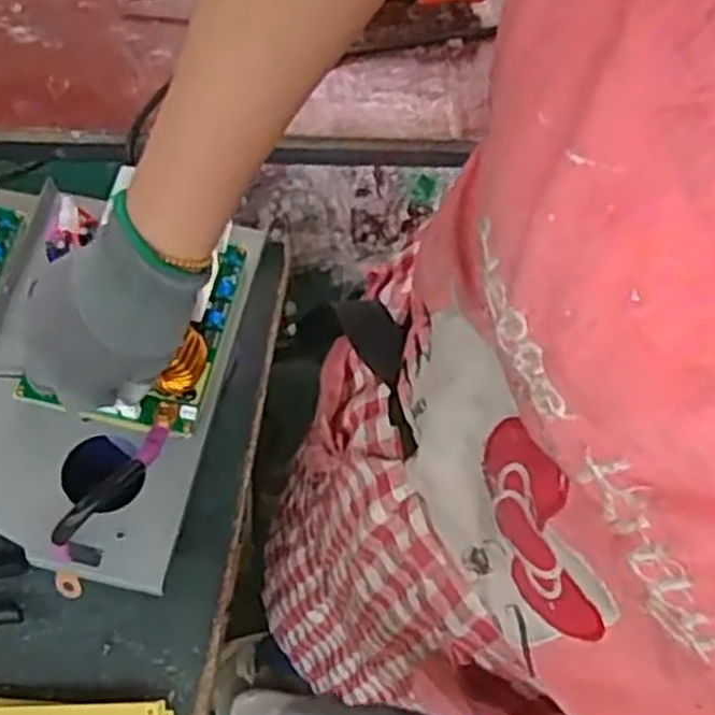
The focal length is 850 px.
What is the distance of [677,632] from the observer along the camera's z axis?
240mm

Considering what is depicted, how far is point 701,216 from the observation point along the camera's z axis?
205 millimetres

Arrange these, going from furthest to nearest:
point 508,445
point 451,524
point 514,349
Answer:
1. point 451,524
2. point 508,445
3. point 514,349

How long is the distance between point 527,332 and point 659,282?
4.2 centimetres

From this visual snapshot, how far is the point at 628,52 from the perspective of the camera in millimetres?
206

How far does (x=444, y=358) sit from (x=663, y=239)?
4.99 inches

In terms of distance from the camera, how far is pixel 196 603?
578 mm

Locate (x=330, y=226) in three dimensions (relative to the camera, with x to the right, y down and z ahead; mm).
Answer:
(-40, -166, 1132)

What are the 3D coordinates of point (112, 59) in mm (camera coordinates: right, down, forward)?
(-208, -248, 723)

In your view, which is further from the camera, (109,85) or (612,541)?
(109,85)

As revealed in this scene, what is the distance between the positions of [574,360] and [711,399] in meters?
0.035

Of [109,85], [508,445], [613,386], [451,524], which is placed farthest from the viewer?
[109,85]

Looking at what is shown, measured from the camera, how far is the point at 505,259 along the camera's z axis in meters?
0.250

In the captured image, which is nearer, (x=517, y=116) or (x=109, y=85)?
(x=517, y=116)

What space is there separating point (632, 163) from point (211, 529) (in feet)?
1.524

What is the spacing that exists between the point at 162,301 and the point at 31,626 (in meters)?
0.278

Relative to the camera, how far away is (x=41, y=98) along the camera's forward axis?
2.285 ft

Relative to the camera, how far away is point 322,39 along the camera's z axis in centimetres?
39.9

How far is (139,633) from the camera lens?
1.840 feet

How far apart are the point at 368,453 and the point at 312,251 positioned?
0.722 meters

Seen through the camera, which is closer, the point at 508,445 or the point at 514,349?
the point at 514,349

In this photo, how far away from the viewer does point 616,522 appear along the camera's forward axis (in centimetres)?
24.2

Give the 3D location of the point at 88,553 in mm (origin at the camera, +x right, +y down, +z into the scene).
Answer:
(-165, 120, 499)
